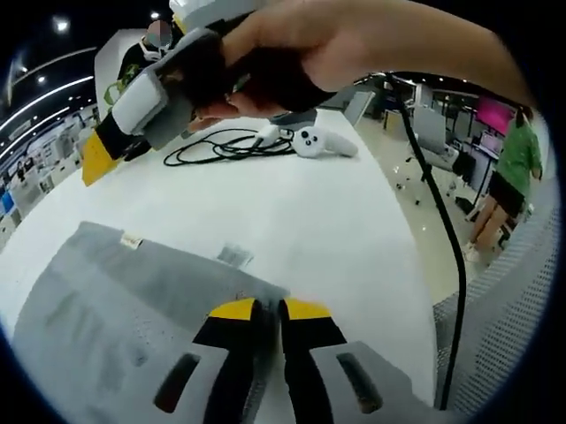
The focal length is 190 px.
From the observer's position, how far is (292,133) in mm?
455

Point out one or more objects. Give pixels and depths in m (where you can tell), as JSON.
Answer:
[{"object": "coiled black cable", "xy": [231, 145]}, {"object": "grey towel", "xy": [115, 300]}, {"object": "mesh chair", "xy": [503, 300]}, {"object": "white table", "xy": [319, 220], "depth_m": 0.201}, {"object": "small label", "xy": [132, 240], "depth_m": 0.168}, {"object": "white controller", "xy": [323, 142], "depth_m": 0.336}]

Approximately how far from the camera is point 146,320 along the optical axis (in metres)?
0.10

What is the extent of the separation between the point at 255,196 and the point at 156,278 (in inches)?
6.03

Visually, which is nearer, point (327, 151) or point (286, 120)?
point (327, 151)

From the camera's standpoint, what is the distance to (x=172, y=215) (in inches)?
8.20

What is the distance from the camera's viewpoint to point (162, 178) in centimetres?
29.5

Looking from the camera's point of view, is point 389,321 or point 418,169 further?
point 418,169

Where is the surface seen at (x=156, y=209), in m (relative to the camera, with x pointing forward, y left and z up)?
(0.217, 0.164, 0.007)

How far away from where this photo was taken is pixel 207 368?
46mm

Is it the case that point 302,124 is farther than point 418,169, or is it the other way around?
point 418,169

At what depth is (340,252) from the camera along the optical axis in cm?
16.5

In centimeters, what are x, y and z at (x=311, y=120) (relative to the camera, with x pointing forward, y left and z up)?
(48.0, -9.9, 26.9)

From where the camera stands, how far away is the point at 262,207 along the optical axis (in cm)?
22.1

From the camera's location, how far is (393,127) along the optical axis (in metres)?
4.28

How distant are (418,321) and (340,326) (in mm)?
70

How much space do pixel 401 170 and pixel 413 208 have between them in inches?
42.03

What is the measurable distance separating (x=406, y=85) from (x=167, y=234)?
7.03 metres
